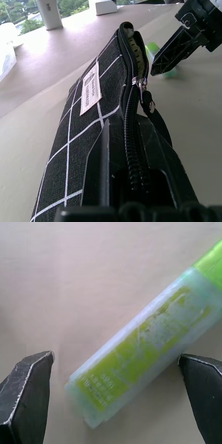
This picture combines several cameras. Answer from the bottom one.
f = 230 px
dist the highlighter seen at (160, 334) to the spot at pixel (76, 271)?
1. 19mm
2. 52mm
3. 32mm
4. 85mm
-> 2. 52mm
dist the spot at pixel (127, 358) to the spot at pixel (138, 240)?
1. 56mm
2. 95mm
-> 1. 56mm
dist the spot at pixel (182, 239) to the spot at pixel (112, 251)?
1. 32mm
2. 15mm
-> 1. 32mm
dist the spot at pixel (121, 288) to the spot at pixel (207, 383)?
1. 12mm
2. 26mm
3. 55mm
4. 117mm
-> 3. 55mm
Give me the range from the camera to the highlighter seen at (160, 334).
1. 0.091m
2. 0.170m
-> 1. 0.091m
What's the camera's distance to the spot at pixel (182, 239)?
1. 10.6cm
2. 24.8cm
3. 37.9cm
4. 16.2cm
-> 1. 10.6cm
